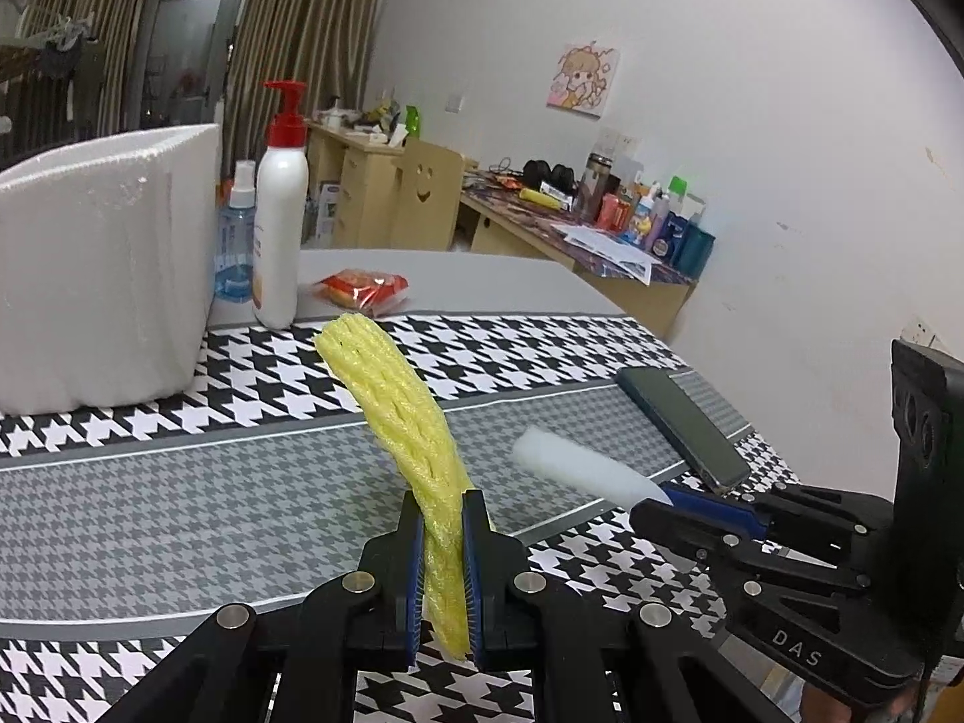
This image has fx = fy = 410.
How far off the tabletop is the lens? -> 18.4 cm
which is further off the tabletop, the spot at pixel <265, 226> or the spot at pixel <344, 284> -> the spot at pixel <265, 226>
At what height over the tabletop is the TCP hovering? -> 7.7 cm
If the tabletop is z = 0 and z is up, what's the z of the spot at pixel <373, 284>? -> 2.3 cm
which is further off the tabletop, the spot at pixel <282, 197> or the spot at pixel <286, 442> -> the spot at pixel <282, 197>
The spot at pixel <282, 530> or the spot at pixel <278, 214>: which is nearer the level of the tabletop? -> the spot at pixel <282, 530>
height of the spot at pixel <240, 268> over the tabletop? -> 2.9 cm
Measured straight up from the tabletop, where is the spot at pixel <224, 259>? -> 3.4 cm
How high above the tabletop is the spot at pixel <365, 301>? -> 1.5 cm
